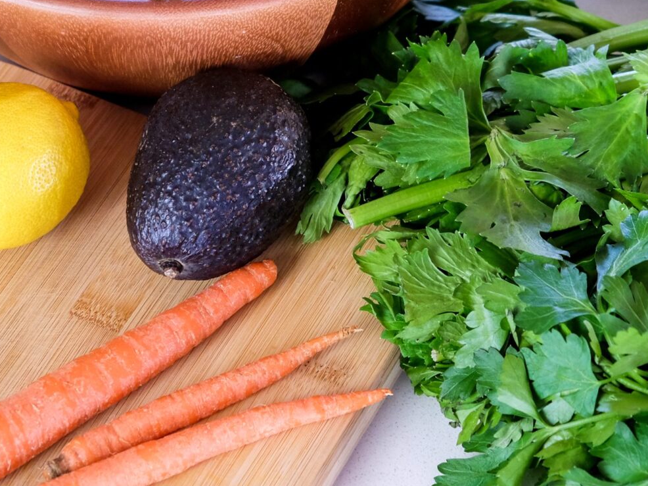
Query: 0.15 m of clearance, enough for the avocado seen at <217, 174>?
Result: Yes.
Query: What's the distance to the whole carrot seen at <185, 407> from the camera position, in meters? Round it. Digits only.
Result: 0.66
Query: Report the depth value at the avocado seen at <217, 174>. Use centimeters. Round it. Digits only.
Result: 66
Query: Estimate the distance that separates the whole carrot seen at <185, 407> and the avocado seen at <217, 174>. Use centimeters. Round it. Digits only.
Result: 9
